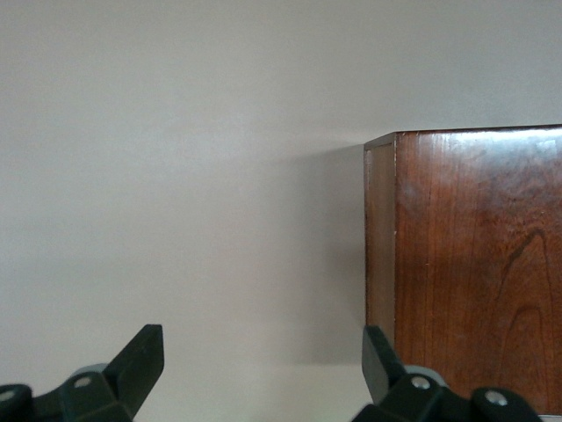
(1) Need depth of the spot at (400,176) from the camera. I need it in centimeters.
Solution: 38.1
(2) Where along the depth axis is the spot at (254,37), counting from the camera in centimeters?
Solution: 57.5
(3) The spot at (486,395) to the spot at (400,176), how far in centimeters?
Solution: 30.8
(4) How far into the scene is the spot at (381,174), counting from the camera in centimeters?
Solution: 45.7
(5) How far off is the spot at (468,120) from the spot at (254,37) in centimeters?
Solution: 38.8
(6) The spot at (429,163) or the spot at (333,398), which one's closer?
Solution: spot at (429,163)
